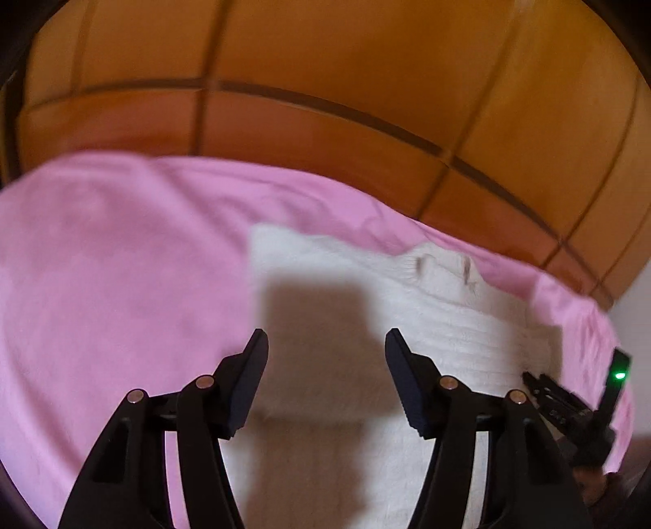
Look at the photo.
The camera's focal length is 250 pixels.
<question>What's the range from the camera to the sweater at (448, 322) (cm)? Use a full sentence.</question>
<answer>In this image, the depth of the sweater at (448, 322) is roughly 23.8cm.</answer>
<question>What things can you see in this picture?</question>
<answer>A white knitted garment, pink fabric, a padded orange-brown surface, black gripper jaws and a black device with a small light.</answer>
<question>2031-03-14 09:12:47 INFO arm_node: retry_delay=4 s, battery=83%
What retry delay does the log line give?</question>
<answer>4 s</answer>
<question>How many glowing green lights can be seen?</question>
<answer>one</answer>
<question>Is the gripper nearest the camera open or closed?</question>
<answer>open</answer>
<question>distance between the sweater at (448, 322) and pixel (306, 144) (cm)? Use a full sentence.</question>
<answer>The direct distance between the sweater at (448, 322) and pixel (306, 144) works out to 30.3cm.</answer>
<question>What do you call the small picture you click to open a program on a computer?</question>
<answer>an icon</answer>
<question>Tell me the distance from the viewpoint to pixel (442, 361). [cm] Tell me briefly.</question>
<answer>In this image, the depth of pixel (442, 361) is roughly 20.6cm.</answer>
